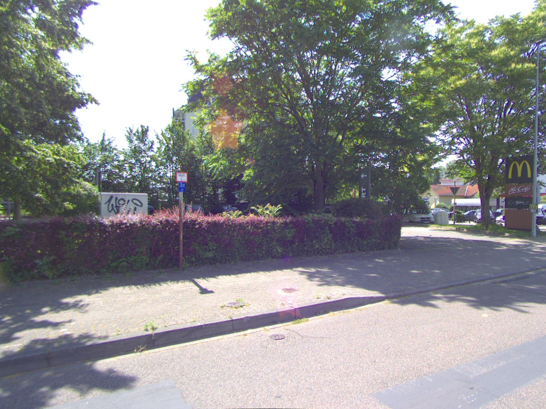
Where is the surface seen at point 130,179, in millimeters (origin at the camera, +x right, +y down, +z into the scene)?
(-11966, -2042, 28076)

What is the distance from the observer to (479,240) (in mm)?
14981

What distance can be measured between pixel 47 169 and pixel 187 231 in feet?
13.6

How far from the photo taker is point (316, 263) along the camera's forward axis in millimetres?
8546

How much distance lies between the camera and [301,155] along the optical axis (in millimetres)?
14330

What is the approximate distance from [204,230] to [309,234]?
3173mm

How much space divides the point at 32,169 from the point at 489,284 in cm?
1140

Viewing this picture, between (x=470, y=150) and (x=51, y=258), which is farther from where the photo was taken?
(x=470, y=150)

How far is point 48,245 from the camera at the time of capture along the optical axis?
19.5ft

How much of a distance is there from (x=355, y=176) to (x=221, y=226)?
331 inches

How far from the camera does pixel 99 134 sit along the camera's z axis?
2872 centimetres

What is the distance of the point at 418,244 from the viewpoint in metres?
12.6

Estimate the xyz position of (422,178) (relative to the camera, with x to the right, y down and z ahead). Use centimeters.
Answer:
(1381, -228, 3123)

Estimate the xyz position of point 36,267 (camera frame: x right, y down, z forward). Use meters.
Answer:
(-4.18, 1.07, 5.86)

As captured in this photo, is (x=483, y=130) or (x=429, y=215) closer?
(x=483, y=130)

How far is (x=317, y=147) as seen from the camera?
517 inches

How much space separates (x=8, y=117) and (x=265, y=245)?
5.91 metres

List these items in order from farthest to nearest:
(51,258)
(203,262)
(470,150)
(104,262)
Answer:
(470,150) > (203,262) > (104,262) > (51,258)

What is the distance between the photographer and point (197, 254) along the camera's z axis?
299 inches

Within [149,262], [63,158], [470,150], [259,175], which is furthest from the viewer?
[470,150]

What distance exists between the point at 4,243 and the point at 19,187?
2.61 meters

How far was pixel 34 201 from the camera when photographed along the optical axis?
7.85 metres

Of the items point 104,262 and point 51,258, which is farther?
point 104,262
